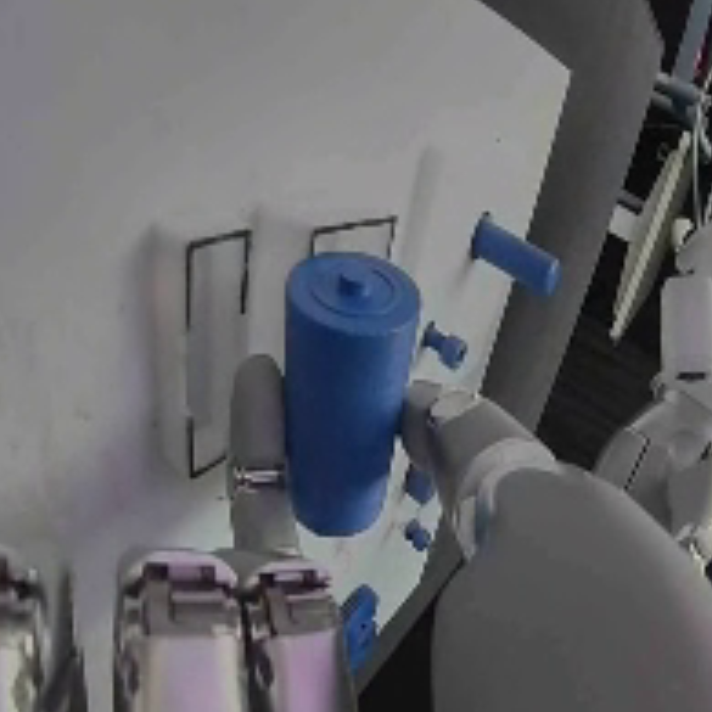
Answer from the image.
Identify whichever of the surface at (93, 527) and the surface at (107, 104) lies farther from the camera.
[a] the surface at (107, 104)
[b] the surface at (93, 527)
[b]
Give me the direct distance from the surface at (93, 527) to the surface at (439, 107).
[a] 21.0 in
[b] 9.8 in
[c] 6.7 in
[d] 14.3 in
[c]
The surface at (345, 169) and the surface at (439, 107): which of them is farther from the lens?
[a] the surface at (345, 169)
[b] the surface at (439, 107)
[b]
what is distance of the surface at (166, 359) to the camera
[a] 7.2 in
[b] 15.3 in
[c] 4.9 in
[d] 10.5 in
[c]
